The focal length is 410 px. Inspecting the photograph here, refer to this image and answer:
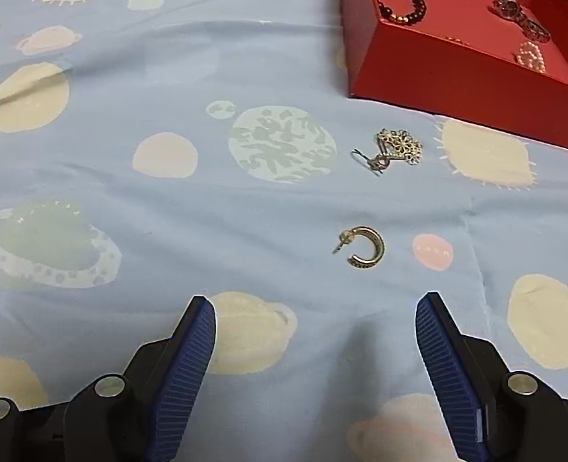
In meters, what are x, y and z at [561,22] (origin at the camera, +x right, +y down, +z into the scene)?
(0.277, -0.207, 0.307)

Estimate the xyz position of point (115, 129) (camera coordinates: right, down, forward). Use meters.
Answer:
(-0.080, -0.046, 0.179)

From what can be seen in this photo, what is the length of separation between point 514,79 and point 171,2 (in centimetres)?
21.9

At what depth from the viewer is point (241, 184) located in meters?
0.176

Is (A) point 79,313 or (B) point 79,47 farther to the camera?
(B) point 79,47

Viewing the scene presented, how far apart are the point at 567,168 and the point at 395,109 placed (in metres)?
0.125

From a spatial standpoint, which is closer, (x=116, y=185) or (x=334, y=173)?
(x=116, y=185)

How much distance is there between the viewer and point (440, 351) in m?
0.096

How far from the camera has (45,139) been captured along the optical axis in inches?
6.67

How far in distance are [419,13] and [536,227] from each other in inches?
7.51

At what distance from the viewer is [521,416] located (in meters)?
0.065

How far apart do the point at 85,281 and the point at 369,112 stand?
0.526 ft

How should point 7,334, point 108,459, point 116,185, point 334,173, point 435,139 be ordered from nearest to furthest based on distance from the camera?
point 108,459 → point 7,334 → point 116,185 → point 334,173 → point 435,139

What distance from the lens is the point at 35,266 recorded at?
0.456 ft

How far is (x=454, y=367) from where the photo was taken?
0.085 m

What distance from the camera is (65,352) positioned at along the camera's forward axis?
0.414 feet

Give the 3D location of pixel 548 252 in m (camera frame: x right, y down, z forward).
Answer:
(0.137, 0.014, 0.184)

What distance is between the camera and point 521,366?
0.150 m

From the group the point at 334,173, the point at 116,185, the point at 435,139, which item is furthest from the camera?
the point at 435,139

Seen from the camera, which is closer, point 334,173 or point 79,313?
point 79,313

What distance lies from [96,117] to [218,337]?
0.394 feet

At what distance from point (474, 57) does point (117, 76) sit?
18.6 centimetres

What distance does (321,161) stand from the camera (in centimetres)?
18.9
